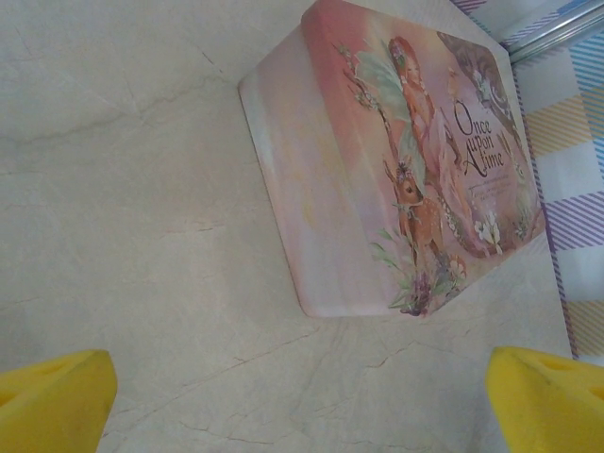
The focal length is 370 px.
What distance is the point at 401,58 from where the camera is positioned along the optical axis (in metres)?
0.231

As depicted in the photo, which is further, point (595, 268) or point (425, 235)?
point (595, 268)

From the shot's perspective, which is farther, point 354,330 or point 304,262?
point 354,330

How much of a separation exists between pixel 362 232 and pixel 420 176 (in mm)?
53

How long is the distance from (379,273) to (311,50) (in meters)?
0.123

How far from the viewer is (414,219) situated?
0.202 meters

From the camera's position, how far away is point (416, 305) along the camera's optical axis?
0.608 feet

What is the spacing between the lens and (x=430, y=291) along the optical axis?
197mm

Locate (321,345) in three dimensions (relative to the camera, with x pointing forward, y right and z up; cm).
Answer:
(25.3, 1.7, -8.1)

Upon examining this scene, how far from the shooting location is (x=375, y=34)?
0.709ft

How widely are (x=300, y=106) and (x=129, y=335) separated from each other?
0.151m

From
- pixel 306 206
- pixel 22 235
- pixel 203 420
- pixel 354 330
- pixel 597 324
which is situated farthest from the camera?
pixel 597 324

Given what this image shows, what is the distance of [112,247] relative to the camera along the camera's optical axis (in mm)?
183

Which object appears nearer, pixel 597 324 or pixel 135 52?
pixel 135 52

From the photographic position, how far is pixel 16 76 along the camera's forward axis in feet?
0.561

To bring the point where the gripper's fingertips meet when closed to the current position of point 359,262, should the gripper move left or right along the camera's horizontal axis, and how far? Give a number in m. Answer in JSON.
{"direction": "right", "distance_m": 0.033}

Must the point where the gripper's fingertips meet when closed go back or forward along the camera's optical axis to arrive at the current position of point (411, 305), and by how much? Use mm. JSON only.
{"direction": "forward", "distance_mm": 91}

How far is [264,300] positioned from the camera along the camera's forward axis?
23.2cm

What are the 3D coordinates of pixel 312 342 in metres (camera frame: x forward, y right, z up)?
(0.249, 0.011, -0.077)

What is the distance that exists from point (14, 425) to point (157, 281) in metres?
0.133

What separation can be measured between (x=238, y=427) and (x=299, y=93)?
0.190 metres

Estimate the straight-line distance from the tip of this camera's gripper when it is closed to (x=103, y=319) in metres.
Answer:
0.123

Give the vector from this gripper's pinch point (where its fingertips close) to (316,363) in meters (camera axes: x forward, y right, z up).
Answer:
(0.155, 0.013, -0.056)

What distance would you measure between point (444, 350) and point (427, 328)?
0.031 m

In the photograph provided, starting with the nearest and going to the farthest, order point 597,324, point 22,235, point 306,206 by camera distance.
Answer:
point 22,235 → point 306,206 → point 597,324

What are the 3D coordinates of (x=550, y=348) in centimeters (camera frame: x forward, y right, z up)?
(50.5, 35.0, -16.7)

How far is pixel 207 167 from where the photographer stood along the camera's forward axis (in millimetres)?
225
